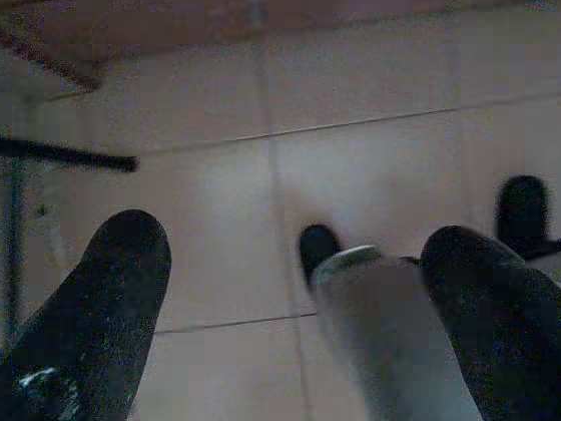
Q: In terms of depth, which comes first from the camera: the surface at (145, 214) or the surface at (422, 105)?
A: the surface at (145, 214)
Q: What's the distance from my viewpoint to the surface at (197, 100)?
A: approx. 62.4 centimetres
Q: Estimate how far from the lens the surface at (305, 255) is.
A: approx. 63.2 centimetres
